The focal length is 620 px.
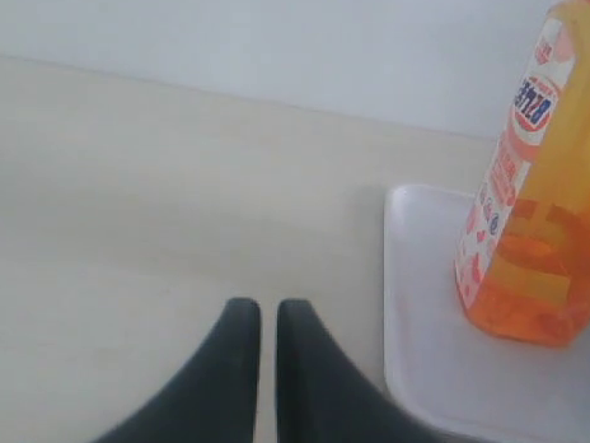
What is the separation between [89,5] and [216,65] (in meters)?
0.14

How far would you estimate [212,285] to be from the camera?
1.367 ft

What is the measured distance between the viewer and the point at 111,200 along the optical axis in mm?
480

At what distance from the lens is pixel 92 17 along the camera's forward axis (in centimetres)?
64.6

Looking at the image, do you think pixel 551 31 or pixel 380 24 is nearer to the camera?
pixel 551 31

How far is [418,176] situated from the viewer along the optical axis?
1.963 ft

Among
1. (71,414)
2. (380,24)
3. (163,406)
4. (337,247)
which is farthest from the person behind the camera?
(380,24)

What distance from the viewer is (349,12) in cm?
62.7

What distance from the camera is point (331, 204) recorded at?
20.77 inches

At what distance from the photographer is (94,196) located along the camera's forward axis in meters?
0.48

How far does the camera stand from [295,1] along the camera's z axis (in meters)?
0.62

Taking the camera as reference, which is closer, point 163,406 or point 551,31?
point 163,406

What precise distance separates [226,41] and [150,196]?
0.23 meters

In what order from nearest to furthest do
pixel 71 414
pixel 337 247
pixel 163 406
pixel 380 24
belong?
pixel 163 406 → pixel 71 414 → pixel 337 247 → pixel 380 24

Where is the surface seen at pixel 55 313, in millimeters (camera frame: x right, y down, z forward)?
(-143, 55, 373)

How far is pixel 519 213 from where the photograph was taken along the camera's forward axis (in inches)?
14.59

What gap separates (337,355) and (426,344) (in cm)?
32.7

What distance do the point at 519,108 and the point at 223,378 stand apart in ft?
1.10

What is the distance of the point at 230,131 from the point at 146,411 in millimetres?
552

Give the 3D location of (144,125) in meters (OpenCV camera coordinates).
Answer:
(-0.145, -0.092, 0.594)

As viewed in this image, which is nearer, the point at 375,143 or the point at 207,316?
the point at 207,316

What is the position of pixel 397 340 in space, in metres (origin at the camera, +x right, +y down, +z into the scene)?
(0.065, 0.075, 0.401)
